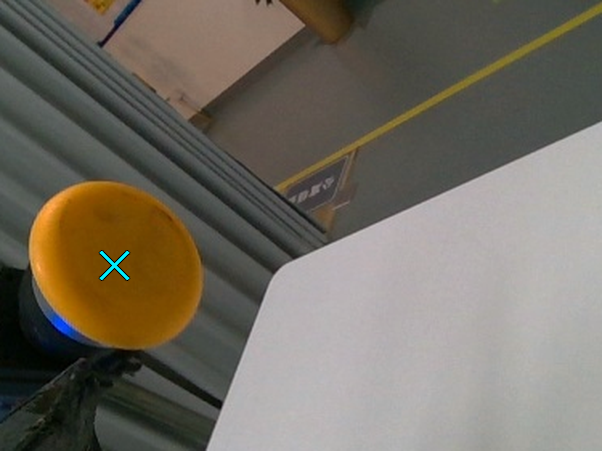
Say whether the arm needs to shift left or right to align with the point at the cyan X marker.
left

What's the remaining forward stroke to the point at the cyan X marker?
roughly 1.4 inches

